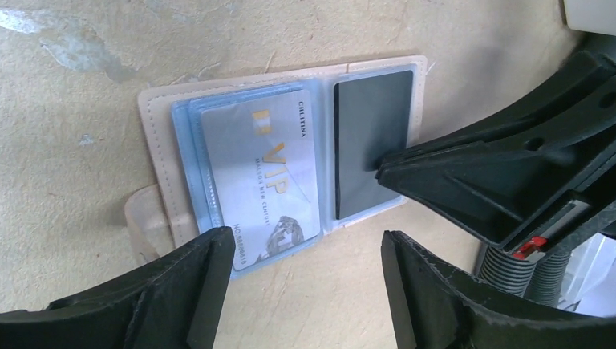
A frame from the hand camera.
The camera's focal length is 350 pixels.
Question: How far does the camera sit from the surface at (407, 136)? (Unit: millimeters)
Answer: 233

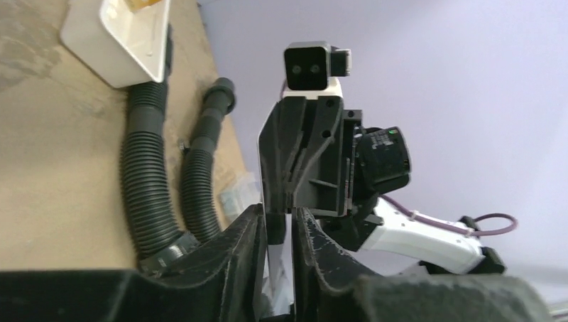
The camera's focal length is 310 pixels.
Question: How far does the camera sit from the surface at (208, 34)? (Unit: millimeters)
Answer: 872

